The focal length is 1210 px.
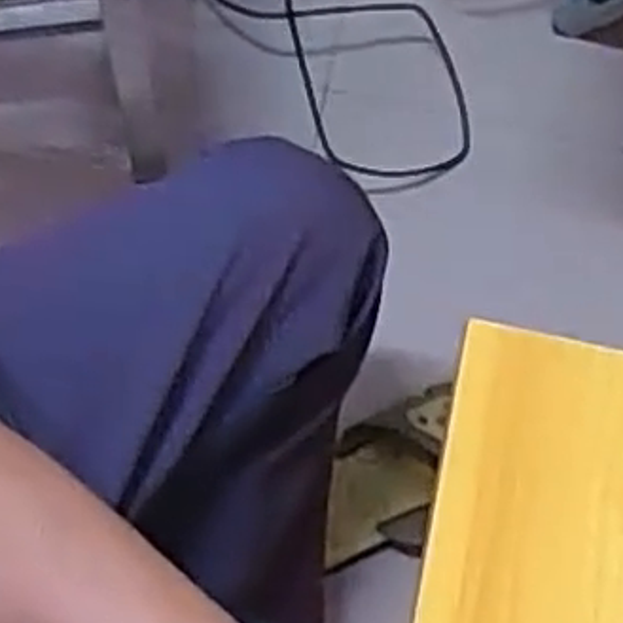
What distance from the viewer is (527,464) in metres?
0.455

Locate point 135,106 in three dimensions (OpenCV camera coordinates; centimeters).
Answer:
(-14.0, -16.2, 96.2)

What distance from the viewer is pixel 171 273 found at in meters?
0.608

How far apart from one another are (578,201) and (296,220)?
0.472 m

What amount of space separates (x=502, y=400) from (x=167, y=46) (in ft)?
1.985

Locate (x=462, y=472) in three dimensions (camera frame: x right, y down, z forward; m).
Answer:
(0.057, 0.061, 0.455)

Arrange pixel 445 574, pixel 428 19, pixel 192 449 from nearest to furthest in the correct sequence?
pixel 445 574 < pixel 192 449 < pixel 428 19

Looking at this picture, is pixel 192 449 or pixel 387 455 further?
pixel 387 455

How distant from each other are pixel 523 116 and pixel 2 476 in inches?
29.75

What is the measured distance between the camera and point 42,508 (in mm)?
370

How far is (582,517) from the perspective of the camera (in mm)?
453

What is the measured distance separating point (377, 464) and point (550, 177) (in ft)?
1.007

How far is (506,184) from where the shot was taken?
3.407 ft

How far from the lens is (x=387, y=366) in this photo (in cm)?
92.3

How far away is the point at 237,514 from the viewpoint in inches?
25.73

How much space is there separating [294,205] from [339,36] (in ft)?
1.343

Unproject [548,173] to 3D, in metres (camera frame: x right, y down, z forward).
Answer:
(0.201, -0.117, 1.037)

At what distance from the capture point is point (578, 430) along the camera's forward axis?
0.456 meters

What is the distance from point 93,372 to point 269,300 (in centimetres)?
9.7

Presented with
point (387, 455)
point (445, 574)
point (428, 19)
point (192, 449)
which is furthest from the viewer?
point (428, 19)

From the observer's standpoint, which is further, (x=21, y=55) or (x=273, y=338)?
(x=21, y=55)

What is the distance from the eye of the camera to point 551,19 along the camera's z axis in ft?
3.367

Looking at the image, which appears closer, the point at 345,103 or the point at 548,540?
the point at 548,540
